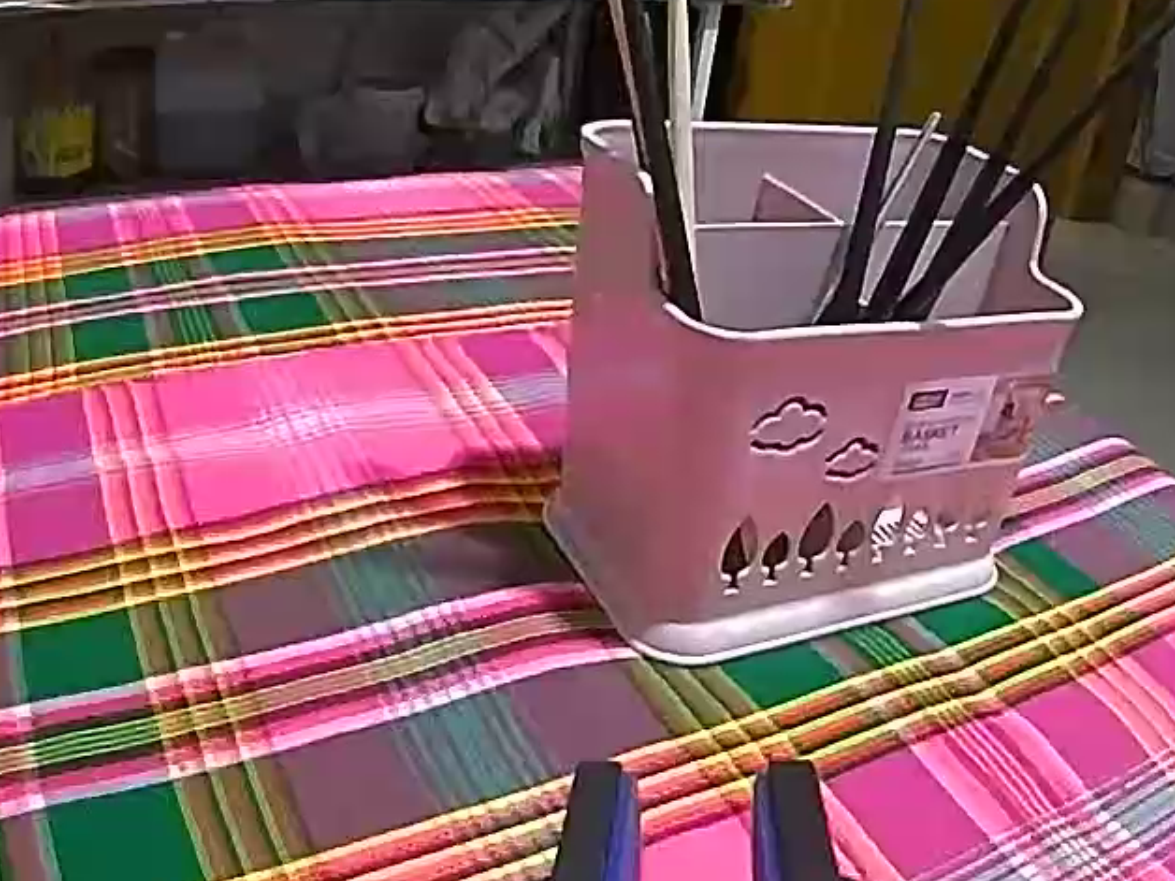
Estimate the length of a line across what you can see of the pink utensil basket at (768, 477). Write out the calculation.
Actual size ≈ 18.0 cm
Opposite edges: (791, 640), (842, 126)
Size in pixels = sqrt((842 - 791)^2 + (640 - 126)^2) = 517 px
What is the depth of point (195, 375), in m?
0.442
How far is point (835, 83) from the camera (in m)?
1.710
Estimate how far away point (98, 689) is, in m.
0.296
